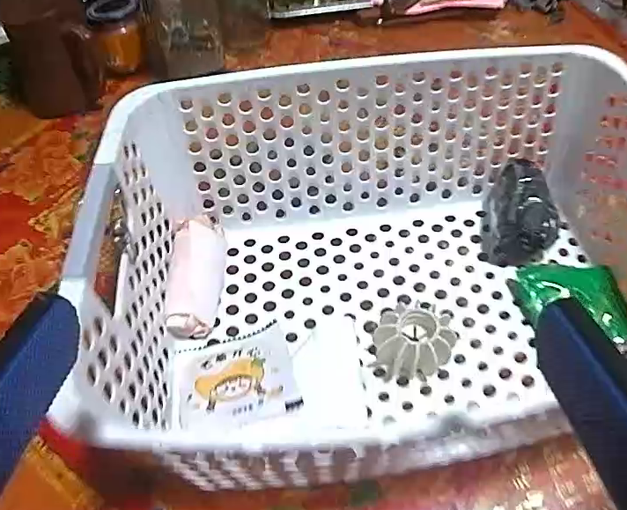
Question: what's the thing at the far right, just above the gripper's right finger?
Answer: a shiny green packet

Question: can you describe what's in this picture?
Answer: a white plastic basket with holes sits on a red and orange patterned cloth, holding a pink wrapped roll, a packet with a cartoon face, a grey ridged round piece, a dark plastic-wrapped item and a shiny green packet, with two dark blue gripper fingers in front and some jars behind.

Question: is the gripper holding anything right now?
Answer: no, nothing between the jaws

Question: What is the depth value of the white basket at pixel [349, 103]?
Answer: I'd say 0.310 metres.

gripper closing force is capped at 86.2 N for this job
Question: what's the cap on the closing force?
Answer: 86.2 N

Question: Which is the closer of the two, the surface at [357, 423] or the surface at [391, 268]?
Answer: The surface at [357, 423] is closer to the camera.

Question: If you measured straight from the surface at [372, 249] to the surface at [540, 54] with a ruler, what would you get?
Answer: I'd say 0.163 metres.

